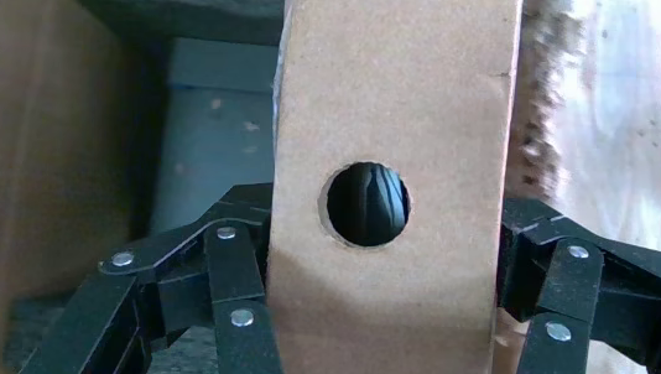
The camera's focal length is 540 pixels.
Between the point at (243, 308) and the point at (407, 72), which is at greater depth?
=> The point at (407, 72)
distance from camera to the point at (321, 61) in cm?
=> 11.7 centimeters
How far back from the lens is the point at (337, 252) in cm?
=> 12.0 centimeters
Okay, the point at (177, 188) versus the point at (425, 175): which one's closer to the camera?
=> The point at (425, 175)
